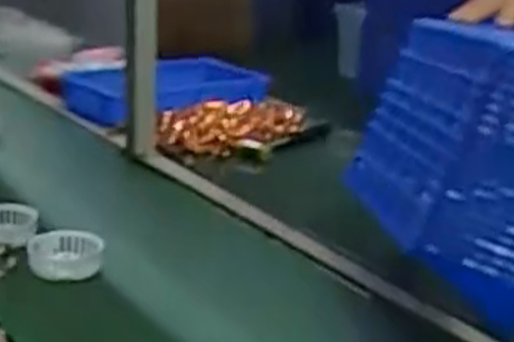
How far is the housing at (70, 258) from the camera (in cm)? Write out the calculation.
Endpoints: (27, 255), (103, 255)
Real span ≈ 9.5 cm
Span in the image = 103 − 27 = 76 px
Focal length ≈ 930 px
Depth = focal length × real span / span in the image = 930 × 9.5 / 76 = 116.2 cm
